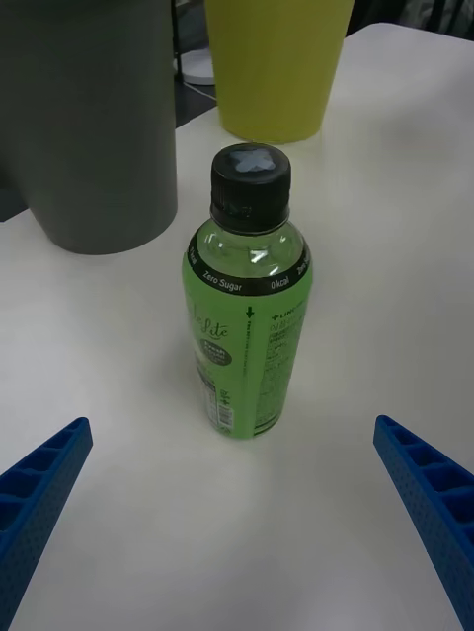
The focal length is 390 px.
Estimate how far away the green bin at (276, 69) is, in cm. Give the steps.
True size ≈ 16.0 cm
Edge pixels: (213, 71), (335, 71)
Size in pixels = 335 − 213 = 122 px
Depth = focal length × true size ÷ size in pixels = 390 × 16.0 ÷ 122 = 51.1 cm
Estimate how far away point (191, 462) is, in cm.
27.9
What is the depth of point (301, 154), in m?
0.533
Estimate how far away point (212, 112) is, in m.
0.609
